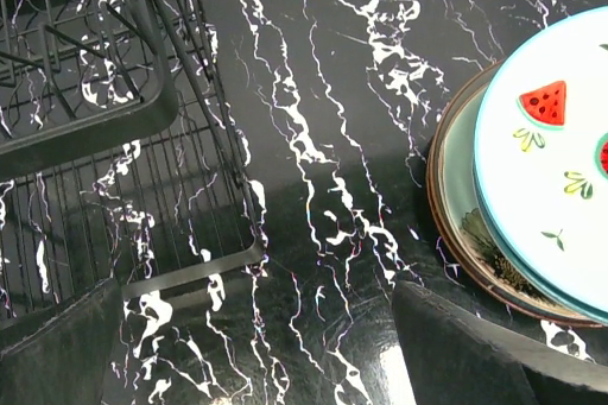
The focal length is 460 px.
Q: Robot, how far forward along the approach axis is the plate @ (558, 147) from your fingertips, in cm?
A: 15.2 centimeters
Q: If I wanted my jaws lined up with the dish rack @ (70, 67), how far would I slide sideways, in cm?
A: 19.3 centimeters to the left
Q: From the wrist camera, does the plate @ (558, 147) show up left or right of the gripper?
A: right
